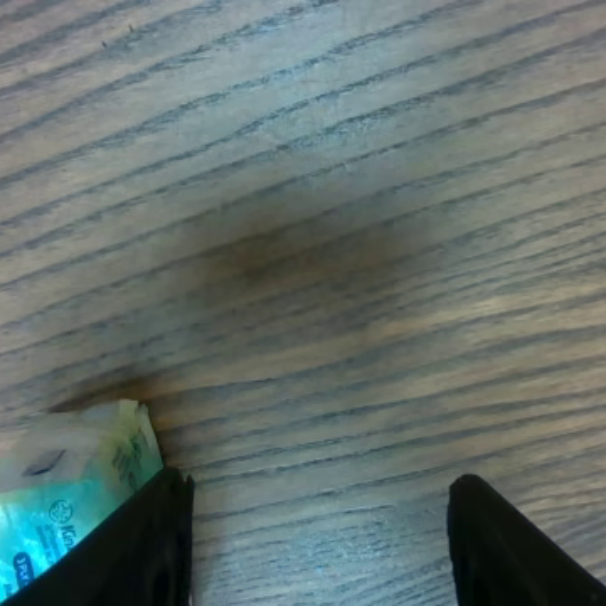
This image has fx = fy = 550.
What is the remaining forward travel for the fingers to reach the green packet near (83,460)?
~14 millimetres.
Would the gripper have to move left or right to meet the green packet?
Left.
